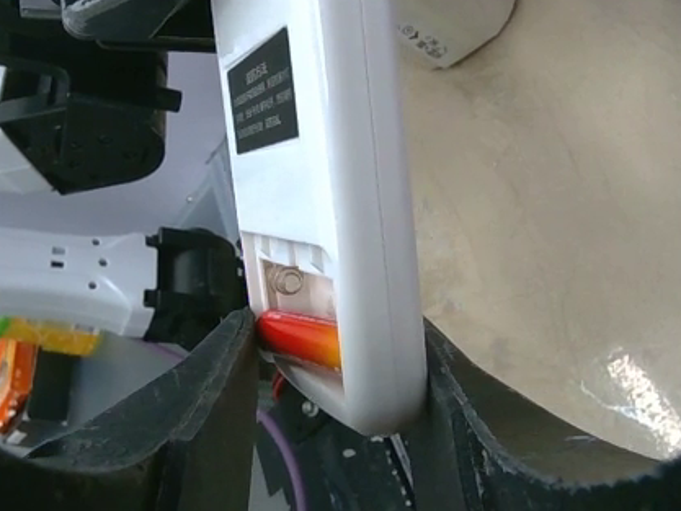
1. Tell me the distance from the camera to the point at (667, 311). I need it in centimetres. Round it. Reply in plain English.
The distance from the camera to the point at (667, 311) is 34 cm.
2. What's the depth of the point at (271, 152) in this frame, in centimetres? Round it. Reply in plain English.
The range from the camera to the point at (271, 152) is 12 cm.
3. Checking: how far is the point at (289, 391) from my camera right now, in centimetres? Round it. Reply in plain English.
The z-distance from the camera to the point at (289, 391) is 54 cm.
